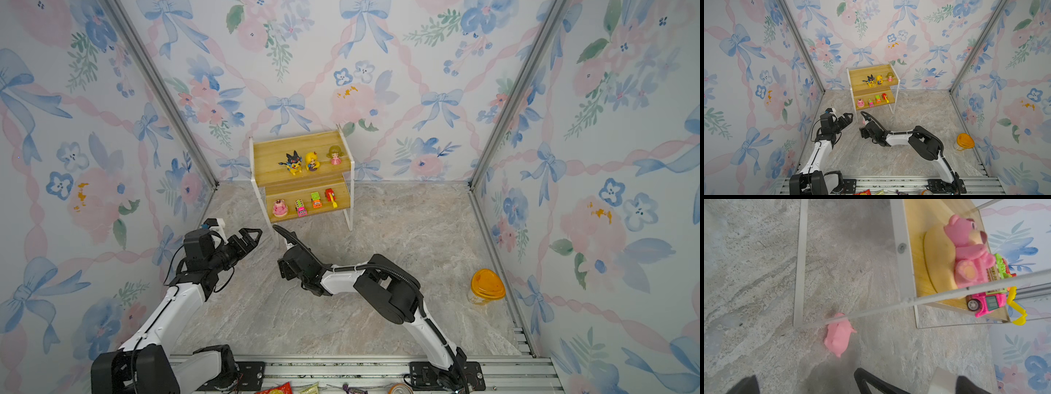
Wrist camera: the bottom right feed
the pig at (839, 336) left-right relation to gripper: left
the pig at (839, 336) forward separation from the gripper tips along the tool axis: 14.3 cm
